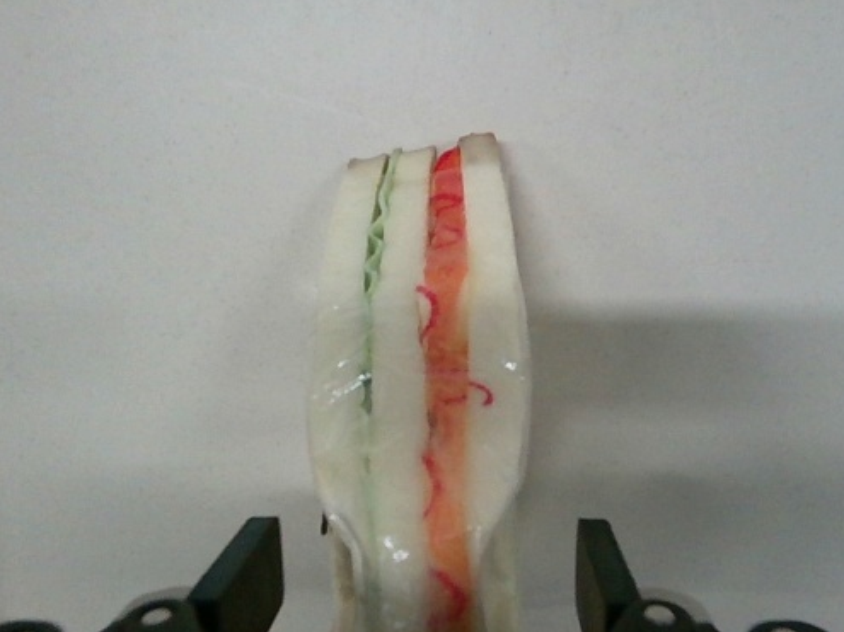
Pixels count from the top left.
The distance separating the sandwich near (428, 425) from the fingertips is 38 mm.
